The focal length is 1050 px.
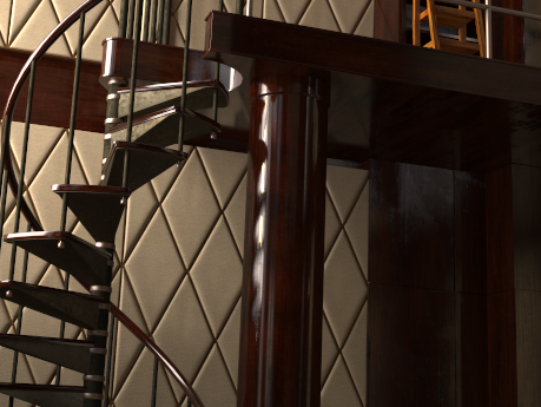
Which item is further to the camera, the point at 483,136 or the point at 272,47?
the point at 483,136

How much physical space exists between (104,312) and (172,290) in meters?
0.74

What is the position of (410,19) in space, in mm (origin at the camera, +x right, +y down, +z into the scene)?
(725, -954, 5428)

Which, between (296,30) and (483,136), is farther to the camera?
(483,136)

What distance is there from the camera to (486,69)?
4219 millimetres

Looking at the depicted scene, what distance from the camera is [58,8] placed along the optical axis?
15.5 ft

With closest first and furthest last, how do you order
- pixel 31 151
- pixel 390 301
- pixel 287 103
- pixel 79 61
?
pixel 79 61 → pixel 287 103 → pixel 31 151 → pixel 390 301

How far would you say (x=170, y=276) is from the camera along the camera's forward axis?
4674 millimetres

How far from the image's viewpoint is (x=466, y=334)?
202 inches

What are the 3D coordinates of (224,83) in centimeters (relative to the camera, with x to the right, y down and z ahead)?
(-19, -49, 427)

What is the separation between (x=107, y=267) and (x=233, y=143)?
122 centimetres

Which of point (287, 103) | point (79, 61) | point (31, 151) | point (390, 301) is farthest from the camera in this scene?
point (390, 301)

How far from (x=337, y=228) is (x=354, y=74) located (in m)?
1.18

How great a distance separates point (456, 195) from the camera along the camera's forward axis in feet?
17.3

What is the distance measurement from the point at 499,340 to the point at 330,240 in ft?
3.07

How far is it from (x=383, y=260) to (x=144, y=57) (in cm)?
162

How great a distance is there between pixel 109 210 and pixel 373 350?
170cm

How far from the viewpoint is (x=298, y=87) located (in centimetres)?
401

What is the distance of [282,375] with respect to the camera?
3.78 metres

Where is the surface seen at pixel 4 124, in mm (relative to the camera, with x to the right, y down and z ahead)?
(-1028, -304, 3975)

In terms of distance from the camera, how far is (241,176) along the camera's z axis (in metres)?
4.89

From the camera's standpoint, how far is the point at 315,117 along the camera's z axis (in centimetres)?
403

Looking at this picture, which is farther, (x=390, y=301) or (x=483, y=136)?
(x=390, y=301)
